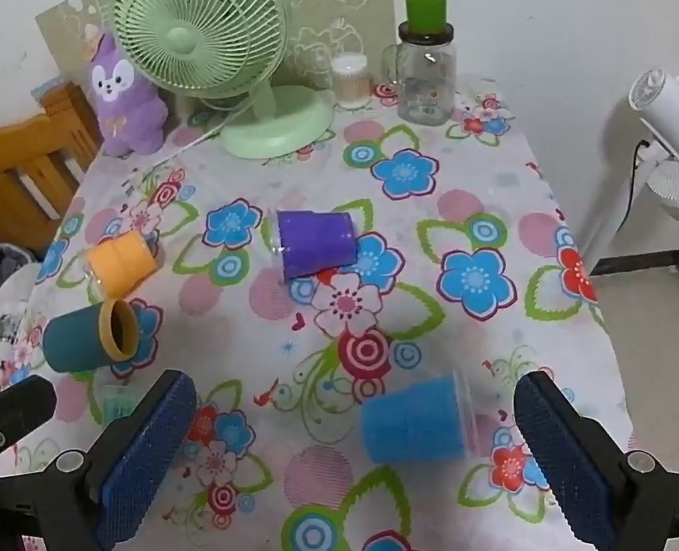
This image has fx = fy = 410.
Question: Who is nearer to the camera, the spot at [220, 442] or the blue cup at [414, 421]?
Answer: blue cup at [414, 421]

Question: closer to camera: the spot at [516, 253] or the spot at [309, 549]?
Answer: spot at [309, 549]

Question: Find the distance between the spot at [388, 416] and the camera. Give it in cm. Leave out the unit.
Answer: 27.7

